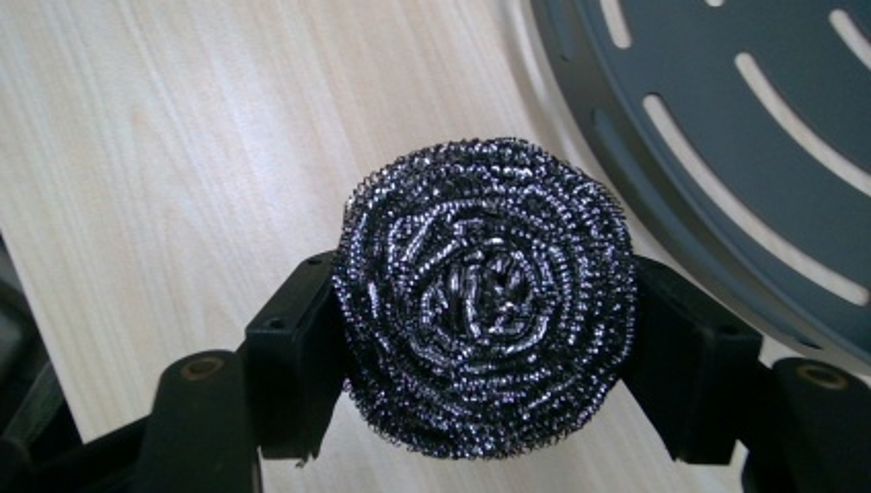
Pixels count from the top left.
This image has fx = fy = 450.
<question>Determine the physical width of the round steel-wool scourer.</question>
<answer>My estimate is 5.2 centimetres.</answer>
<question>Need depth of the round steel-wool scourer from the camera.</question>
<answer>Approximately 7.6 centimetres.</answer>
